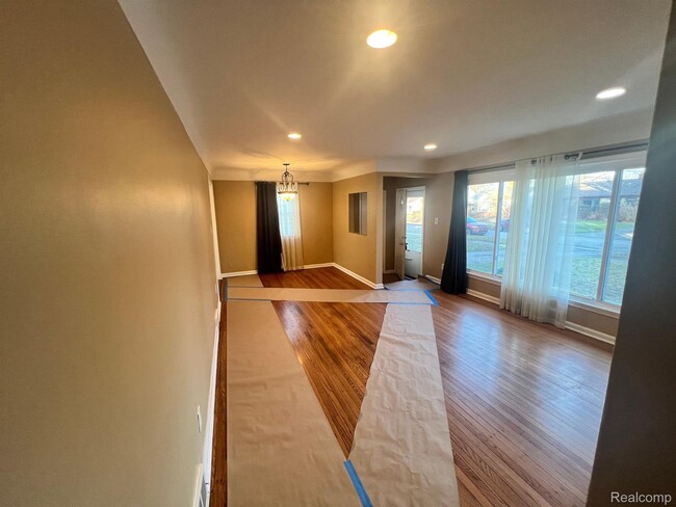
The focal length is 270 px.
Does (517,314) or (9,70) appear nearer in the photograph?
(9,70)

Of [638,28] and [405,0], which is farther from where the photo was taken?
[638,28]

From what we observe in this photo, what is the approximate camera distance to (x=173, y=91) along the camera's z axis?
1.71 metres

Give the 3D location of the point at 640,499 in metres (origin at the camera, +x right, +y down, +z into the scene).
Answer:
(0.80, 0.66, 0.73)

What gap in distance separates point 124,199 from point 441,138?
353 cm

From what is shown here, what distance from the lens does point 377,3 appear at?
3.70 ft

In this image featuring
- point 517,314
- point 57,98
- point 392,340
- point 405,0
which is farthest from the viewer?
point 517,314

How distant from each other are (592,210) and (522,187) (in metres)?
0.81

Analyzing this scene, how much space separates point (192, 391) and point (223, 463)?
1.98ft

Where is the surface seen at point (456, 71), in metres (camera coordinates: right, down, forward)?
(0.74, -1.14, 1.70)

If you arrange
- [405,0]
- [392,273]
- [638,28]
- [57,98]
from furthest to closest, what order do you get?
[392,273]
[638,28]
[405,0]
[57,98]

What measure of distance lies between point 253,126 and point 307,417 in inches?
105

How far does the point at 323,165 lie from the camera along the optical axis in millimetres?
5492

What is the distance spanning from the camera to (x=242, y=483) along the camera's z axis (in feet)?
5.24

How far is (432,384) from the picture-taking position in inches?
95.6

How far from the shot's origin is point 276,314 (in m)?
4.12

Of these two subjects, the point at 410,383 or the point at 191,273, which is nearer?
the point at 191,273

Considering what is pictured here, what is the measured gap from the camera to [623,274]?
302 centimetres

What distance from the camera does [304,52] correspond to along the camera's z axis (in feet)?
4.83

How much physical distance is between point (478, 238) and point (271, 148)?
3.67m

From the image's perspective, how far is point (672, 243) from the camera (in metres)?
0.66

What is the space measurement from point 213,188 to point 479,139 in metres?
5.09

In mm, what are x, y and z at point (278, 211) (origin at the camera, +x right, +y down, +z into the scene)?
(-1400, -986, 6387)
